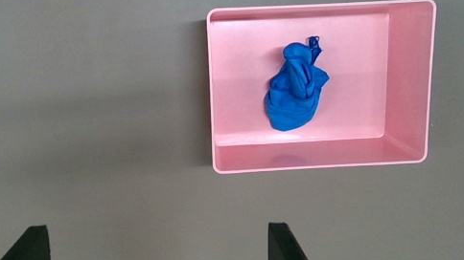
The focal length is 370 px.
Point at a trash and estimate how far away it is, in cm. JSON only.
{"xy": [294, 95], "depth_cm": 59.6}
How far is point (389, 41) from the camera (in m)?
0.616
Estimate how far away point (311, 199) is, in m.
0.668
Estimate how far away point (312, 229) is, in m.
0.679
